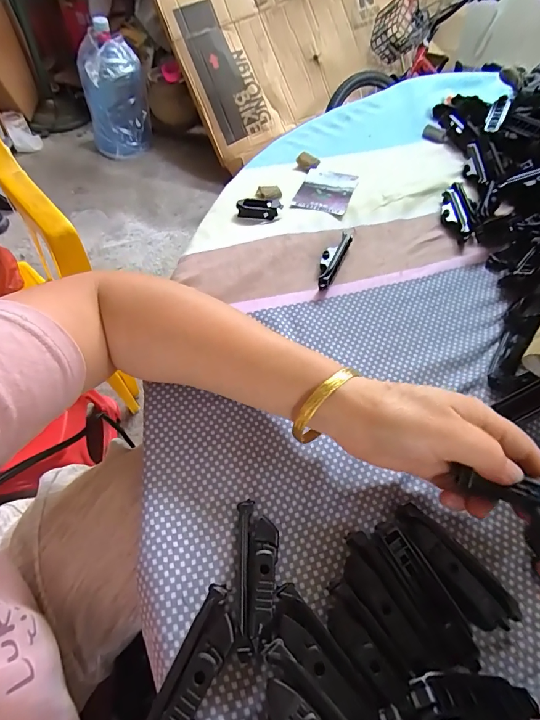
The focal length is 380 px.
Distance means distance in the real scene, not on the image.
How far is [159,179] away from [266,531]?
6.629 ft

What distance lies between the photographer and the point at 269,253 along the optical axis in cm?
37.5

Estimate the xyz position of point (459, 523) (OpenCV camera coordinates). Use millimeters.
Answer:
(127, 110, 260)

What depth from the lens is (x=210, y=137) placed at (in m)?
2.008

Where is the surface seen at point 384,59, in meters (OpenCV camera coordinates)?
(0.550, -1.451, 1.852)

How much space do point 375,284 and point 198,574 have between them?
0.292 metres

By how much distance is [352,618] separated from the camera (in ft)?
0.692

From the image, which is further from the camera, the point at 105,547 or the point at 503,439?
the point at 105,547

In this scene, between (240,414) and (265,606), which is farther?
(240,414)

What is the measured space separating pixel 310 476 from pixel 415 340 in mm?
162

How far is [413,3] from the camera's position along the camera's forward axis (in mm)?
1734

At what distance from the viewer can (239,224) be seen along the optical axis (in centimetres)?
41.6

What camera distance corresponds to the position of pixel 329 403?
8.82 inches

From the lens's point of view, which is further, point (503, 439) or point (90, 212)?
point (90, 212)

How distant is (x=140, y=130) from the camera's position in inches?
76.69

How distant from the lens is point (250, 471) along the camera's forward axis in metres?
0.268

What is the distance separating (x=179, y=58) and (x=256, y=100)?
0.451 meters

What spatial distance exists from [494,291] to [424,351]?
0.116 meters

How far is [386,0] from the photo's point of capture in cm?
186.8

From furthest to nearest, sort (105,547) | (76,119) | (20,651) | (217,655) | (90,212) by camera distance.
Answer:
(76,119), (90,212), (105,547), (20,651), (217,655)

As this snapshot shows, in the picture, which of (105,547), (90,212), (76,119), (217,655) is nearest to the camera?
(217,655)

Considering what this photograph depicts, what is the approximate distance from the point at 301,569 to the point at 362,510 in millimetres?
56

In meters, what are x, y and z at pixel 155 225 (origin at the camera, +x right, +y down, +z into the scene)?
(-0.525, -0.613, 1.720)
